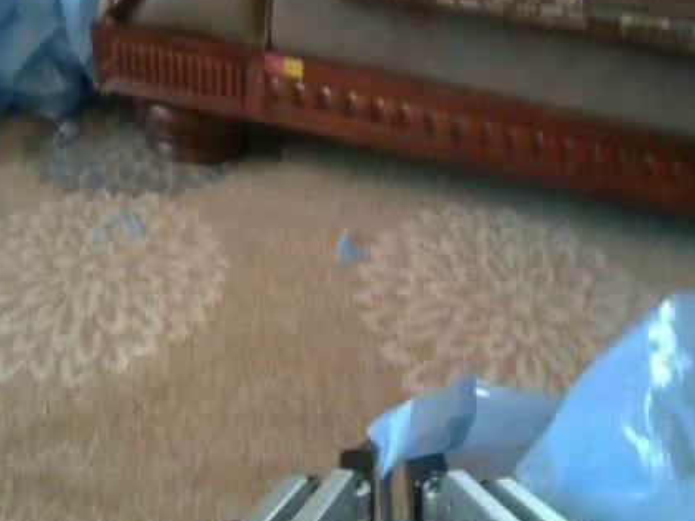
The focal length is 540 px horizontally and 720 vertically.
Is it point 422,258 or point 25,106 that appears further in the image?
point 25,106

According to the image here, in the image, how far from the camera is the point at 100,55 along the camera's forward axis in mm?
834

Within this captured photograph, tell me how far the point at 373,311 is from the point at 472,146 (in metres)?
0.265

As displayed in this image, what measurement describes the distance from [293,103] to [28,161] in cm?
41.7

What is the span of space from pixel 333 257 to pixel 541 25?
370 millimetres

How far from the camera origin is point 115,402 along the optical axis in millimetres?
527

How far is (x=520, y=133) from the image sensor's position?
784mm

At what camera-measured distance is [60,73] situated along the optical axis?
947 millimetres

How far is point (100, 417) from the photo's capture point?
1.680 feet

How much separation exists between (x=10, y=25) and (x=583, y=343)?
37.11 inches

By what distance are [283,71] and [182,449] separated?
0.459m

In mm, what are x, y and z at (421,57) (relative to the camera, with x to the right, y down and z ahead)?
(107, -219, 779)

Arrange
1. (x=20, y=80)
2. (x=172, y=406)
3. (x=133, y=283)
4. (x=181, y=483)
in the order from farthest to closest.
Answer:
(x=20, y=80) → (x=133, y=283) → (x=172, y=406) → (x=181, y=483)

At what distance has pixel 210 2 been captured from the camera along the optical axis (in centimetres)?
78.9

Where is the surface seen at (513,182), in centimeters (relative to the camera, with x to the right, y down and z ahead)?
(30.5, -10.6, 98.0)

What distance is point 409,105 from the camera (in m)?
0.795

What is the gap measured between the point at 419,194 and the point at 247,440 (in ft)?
1.663

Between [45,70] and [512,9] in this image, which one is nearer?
[512,9]

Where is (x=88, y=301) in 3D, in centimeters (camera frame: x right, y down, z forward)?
(-29.8, 3.6, 62.9)

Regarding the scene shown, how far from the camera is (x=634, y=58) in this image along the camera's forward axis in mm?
730

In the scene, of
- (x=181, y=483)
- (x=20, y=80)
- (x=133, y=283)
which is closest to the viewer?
(x=181, y=483)

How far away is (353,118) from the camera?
814 mm

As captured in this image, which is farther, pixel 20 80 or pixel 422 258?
pixel 20 80
